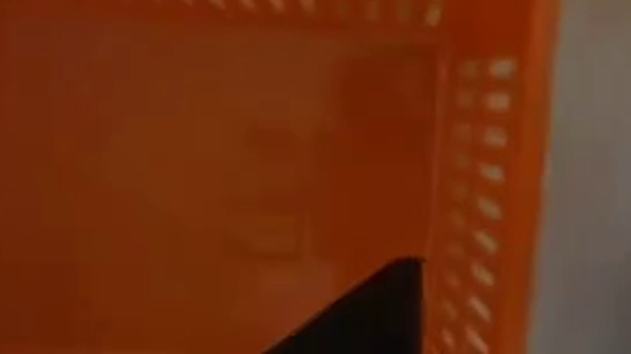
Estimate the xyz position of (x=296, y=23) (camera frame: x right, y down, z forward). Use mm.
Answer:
(-4, -37, 184)

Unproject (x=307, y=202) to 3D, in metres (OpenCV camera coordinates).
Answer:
(-0.001, 0.006, 0.191)

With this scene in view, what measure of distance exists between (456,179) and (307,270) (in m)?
0.046

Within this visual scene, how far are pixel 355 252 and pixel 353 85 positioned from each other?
4.2cm

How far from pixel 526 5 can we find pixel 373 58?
5.9 centimetres

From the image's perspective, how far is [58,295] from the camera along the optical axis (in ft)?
0.657

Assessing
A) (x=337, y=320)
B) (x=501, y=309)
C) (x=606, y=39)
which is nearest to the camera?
(x=337, y=320)

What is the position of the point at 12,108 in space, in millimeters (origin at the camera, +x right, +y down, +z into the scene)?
(-70, -16, 196)

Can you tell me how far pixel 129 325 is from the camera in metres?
0.199

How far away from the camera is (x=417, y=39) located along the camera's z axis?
18.2 centimetres

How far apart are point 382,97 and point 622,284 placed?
0.265 feet

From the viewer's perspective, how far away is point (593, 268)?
0.611 feet

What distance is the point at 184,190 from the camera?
19.4cm

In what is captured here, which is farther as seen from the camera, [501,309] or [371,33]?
[371,33]

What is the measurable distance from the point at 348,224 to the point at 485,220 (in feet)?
0.163

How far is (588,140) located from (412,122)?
0.046m

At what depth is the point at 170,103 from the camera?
0.192 metres

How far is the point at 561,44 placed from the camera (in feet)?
0.593

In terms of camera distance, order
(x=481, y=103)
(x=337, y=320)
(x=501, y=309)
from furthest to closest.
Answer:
1. (x=481, y=103)
2. (x=501, y=309)
3. (x=337, y=320)

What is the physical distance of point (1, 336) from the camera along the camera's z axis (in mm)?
202

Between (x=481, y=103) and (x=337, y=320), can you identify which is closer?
(x=337, y=320)

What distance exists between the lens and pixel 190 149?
0.193 m

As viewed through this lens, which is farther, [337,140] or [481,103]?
[337,140]
